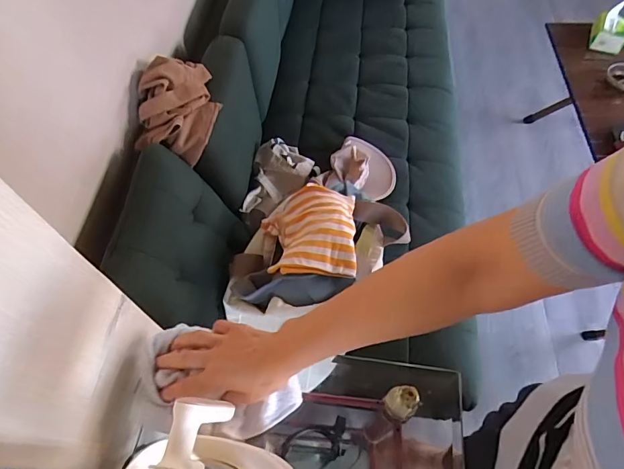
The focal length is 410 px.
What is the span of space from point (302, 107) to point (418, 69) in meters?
0.407

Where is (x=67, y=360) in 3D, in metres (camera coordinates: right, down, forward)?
(-0.247, 0.127, 0.411)

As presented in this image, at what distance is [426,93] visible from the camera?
1.316 m

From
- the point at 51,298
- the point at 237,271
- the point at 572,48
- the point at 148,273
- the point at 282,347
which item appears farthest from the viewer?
the point at 572,48

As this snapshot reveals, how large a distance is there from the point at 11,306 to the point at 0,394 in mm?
71

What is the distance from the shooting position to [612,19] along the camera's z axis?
129.2cm

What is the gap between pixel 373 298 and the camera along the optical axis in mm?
410

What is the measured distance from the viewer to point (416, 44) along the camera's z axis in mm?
1375

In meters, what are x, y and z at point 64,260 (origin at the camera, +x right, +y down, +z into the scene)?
(-0.237, 0.025, 0.389)

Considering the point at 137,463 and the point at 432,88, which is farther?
the point at 432,88

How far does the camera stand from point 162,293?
74.0 centimetres

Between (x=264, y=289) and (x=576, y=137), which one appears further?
(x=576, y=137)

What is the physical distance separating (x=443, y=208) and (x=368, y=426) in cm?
60.1

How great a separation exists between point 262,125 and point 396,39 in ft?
1.818

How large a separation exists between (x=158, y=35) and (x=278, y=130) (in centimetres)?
90.4

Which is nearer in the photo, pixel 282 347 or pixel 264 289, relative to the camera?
pixel 282 347

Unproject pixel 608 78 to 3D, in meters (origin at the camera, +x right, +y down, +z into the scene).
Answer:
(0.931, -0.490, 1.277)

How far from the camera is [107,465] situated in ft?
1.614

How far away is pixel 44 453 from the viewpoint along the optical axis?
373mm

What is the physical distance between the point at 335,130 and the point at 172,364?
927 millimetres

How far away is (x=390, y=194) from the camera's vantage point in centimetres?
109.5

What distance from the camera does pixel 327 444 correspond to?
846mm

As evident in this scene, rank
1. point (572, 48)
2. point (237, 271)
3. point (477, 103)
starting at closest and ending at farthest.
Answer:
point (237, 271)
point (572, 48)
point (477, 103)
